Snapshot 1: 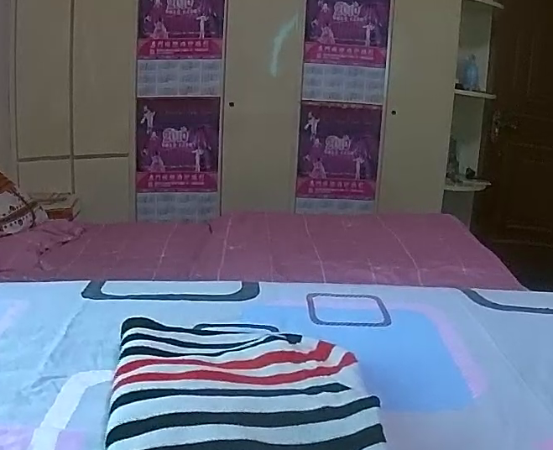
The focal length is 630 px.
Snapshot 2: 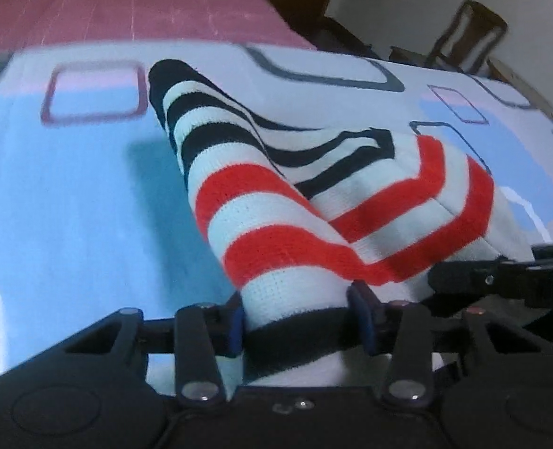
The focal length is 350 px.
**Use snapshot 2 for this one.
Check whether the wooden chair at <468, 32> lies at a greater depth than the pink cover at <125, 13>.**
Yes.

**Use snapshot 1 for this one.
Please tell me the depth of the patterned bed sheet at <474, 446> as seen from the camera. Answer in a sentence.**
The patterned bed sheet at <474, 446> sits 0.49 m from the camera.

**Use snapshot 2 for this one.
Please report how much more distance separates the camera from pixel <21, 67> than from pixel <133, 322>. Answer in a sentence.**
Measured from the camera, pixel <21, 67> sits behind pixel <133, 322> by 0.19 m.

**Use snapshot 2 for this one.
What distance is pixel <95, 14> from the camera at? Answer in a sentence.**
In camera coordinates, pixel <95, 14> has a depth of 0.91 m.

